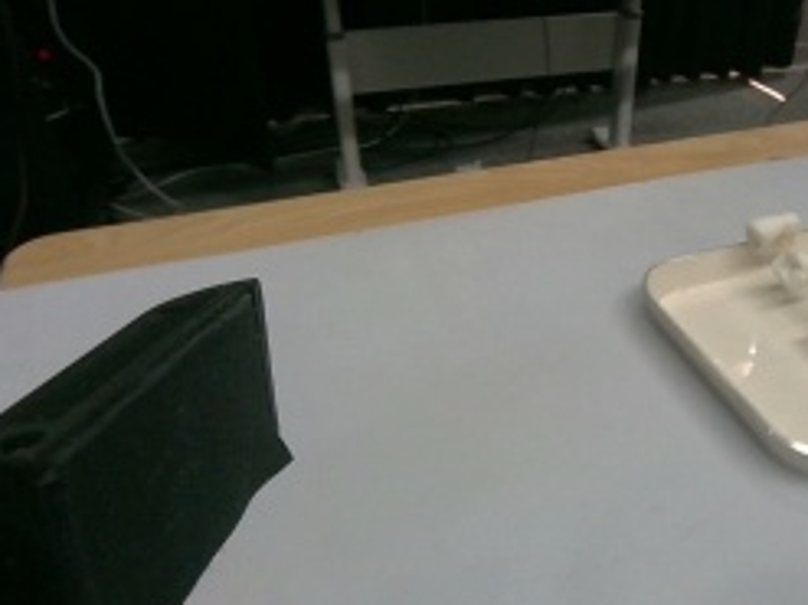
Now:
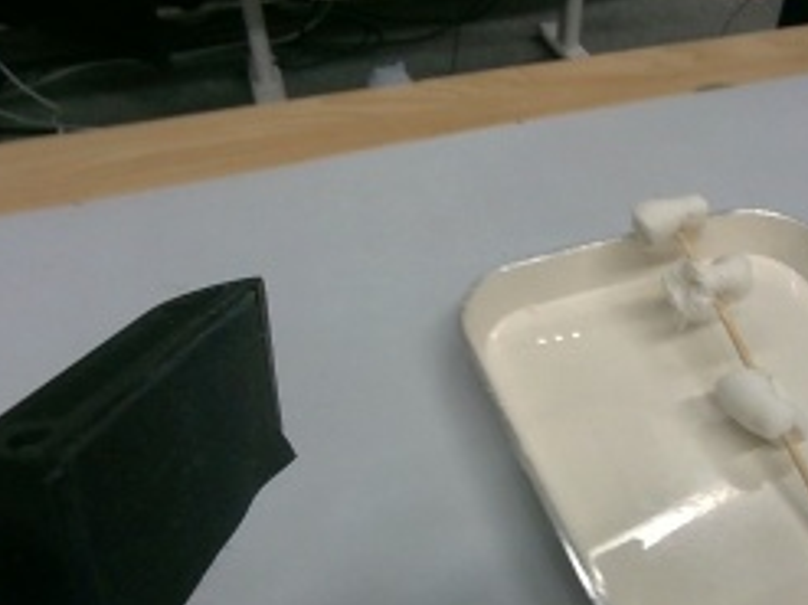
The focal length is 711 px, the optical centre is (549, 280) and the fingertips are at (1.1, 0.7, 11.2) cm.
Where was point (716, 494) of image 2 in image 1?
out of view
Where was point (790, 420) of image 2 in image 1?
out of view
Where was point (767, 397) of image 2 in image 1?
out of view
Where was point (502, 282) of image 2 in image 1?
[668, 269]
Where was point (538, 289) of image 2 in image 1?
[688, 276]
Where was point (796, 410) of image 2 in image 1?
out of view
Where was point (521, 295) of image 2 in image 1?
[678, 280]
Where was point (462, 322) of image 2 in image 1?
[647, 290]
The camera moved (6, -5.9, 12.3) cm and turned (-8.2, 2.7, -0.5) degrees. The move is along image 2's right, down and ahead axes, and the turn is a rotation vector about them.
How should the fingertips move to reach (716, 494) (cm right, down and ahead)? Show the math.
Same point in image 1: out of view, so can't triangulate
Depth by eye ≈ 20.7 cm
Right of the camera = (x − centre x) × depth ÷ focal length = (716 − 549) × 20.7 ÷ 711 = 4.9 cm
Down from the camera = (y − centre y) × depth ÷ focal length = (494 − 280) × 20.7 ÷ 711 = 6.2 cm
Offset = (right, down, depth) − fingertips = (4.9, 6.2, 20.7) − (1.1, 0.7, 11.2) = (3.8, 5.5, 9.5) cm
Between the fingers? no
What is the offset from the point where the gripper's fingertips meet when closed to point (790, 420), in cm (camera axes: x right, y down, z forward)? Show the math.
Same point in image 1: out of view, so can't triangulate
Depth by eye ≈ 21.8 cm
Right of the camera = (x − centre x) × depth ÷ focal length = (790 − 549) × 21.8 ÷ 711 = 7.4 cm
Down from the camera = (y − centre y) × depth ÷ focal length = (420 − 280) × 21.8 ÷ 711 = 4.3 cm
Offset = (right, down, depth) − fingertips = (7.4, 4.3, 21.8) − (1.1, 0.7, 11.2) = (6.3, 3.6, 10.6) cm
Between the fingers? no
